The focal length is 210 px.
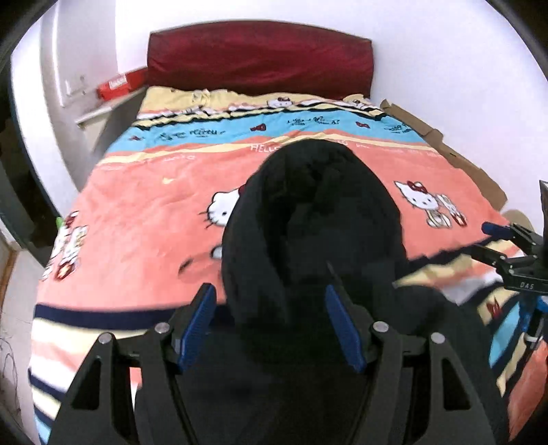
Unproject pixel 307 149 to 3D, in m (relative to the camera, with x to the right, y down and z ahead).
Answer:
(0.052, -0.114, 0.275)

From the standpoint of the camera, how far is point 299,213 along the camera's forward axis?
0.326m

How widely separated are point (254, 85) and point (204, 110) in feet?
1.202

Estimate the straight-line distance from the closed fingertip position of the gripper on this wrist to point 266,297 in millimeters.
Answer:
89

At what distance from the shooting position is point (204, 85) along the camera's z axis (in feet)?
3.034

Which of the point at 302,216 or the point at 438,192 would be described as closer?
the point at 302,216

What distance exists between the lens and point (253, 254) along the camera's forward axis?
217 mm

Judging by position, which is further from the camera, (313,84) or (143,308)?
(313,84)

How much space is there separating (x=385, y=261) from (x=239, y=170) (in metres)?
0.408

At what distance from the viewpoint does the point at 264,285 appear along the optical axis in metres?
0.215

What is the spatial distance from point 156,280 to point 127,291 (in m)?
0.056

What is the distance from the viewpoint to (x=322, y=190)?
31.7 cm

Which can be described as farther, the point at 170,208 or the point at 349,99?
the point at 349,99

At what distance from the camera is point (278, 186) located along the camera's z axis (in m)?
0.244

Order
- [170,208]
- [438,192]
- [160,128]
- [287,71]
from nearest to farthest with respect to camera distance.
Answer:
[170,208] → [438,192] → [160,128] → [287,71]

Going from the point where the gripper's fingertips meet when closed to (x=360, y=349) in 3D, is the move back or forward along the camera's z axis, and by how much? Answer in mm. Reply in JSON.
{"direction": "back", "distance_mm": 69}

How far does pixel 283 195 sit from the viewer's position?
0.259m

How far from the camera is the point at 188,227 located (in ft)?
1.202

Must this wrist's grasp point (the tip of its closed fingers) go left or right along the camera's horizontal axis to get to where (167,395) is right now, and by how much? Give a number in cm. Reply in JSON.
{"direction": "left", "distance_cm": 2.8}

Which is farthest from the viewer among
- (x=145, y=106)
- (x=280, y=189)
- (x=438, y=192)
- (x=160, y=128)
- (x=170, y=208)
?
(x=145, y=106)

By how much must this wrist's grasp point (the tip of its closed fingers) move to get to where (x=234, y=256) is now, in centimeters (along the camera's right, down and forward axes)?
(-3.9, -0.8, 9.3)

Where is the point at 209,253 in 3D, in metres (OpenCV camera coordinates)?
(-0.098, 0.037, 0.331)

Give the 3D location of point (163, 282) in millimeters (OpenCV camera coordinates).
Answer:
(-163, 79, 287)

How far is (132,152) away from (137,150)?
0.069 ft

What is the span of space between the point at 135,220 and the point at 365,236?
17.47 inches

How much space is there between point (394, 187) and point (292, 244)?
427mm

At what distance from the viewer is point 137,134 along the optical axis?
706 mm
